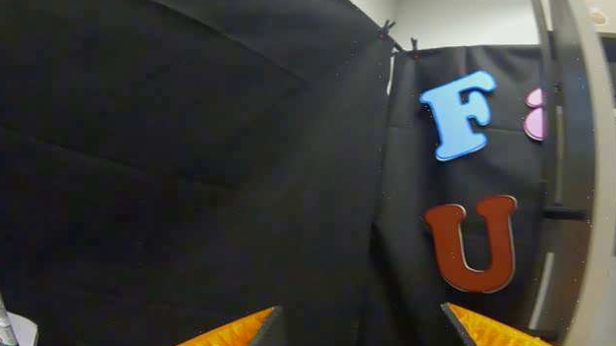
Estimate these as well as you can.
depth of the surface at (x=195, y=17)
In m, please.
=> It's roughly 0.589 m from the lens.
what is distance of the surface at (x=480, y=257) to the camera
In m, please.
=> 0.758 m.
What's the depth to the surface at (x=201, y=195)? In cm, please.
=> It's roughly 64.1 cm from the lens.
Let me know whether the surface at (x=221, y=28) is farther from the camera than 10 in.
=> Yes.
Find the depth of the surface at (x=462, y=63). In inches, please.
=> Depth: 38.0 in.
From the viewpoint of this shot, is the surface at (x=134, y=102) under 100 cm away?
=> Yes.
